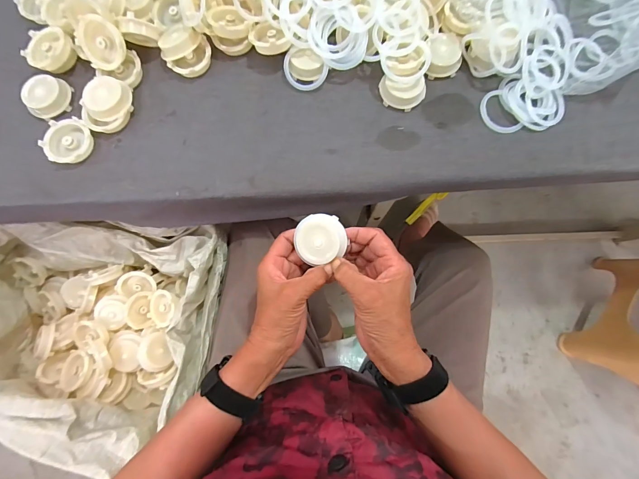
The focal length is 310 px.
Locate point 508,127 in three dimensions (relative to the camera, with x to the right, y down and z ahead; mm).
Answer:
(240, -142, 399)

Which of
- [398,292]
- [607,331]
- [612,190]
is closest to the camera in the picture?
[398,292]

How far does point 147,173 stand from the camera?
0.39 m

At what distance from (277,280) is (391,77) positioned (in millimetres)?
288

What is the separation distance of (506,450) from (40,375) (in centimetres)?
63.9

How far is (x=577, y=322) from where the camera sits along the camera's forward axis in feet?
3.40

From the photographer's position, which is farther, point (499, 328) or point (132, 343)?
point (499, 328)

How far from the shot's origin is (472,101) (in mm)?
408

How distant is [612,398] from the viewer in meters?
0.98

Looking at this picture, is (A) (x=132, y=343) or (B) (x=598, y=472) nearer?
(A) (x=132, y=343)

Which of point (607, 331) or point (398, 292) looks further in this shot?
point (607, 331)

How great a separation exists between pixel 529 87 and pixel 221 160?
15.48 inches

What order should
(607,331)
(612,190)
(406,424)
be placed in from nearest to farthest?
(406,424) < (607,331) < (612,190)

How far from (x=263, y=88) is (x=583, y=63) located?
1.393 feet

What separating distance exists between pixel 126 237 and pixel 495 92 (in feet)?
1.91

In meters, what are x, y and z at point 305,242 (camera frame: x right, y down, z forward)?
(-0.015, 0.004, 0.341)

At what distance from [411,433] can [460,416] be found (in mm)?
93

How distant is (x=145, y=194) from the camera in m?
0.39

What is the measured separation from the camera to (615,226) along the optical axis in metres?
1.05

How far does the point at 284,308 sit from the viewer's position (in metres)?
0.31

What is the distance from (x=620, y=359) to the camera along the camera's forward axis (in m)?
0.93

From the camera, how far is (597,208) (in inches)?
46.25

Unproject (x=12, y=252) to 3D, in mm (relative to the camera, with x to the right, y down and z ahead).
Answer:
(-532, 22, 544)
